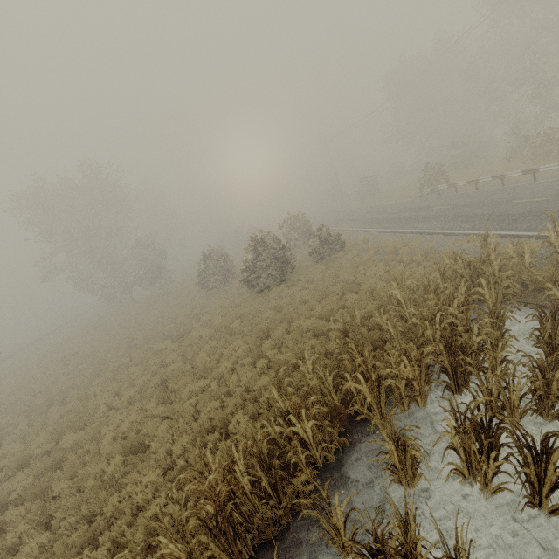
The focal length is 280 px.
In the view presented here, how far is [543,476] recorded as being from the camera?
4.07 m

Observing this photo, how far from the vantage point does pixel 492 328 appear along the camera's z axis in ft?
21.2

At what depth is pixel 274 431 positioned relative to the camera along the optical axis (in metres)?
6.05

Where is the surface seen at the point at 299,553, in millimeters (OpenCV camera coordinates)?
(329, 4581, 4676)

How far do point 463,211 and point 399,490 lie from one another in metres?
16.6

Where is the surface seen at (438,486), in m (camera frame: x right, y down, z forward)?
(2.77, 3.62, 4.88)

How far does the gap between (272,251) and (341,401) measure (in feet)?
39.0

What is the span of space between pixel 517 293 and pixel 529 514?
599 cm

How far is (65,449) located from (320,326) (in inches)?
395

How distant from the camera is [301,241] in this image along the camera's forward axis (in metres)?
29.0

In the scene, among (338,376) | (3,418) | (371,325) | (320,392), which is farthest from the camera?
(3,418)

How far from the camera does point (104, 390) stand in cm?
1357

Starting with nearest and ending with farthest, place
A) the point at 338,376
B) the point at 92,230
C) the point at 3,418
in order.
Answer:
the point at 338,376
the point at 3,418
the point at 92,230

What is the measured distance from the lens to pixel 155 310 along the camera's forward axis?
27.5 m

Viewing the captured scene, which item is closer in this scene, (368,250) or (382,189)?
(368,250)

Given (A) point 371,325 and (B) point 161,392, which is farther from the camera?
(B) point 161,392

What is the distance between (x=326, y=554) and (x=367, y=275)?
10.8 meters

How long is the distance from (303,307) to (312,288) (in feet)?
5.88

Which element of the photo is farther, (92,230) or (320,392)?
(92,230)

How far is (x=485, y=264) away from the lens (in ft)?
27.3
